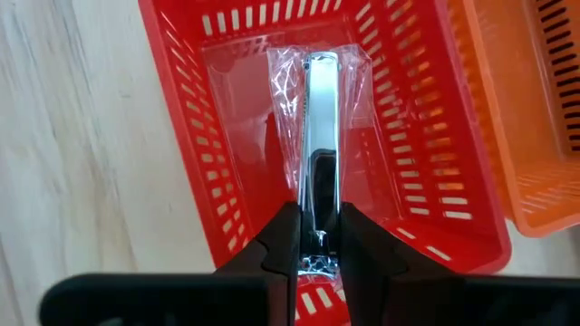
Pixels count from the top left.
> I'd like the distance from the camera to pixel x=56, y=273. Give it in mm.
Looks like 141mm.
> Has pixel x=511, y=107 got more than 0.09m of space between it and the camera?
Yes
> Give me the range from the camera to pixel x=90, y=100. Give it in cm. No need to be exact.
The camera is 15cm from pixel x=90, y=100.
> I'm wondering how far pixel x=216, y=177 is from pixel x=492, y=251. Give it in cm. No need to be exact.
That's roughly 12cm.
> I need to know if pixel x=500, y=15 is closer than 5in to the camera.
No
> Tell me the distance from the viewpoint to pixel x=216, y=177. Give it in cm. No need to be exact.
Roughly 12cm.
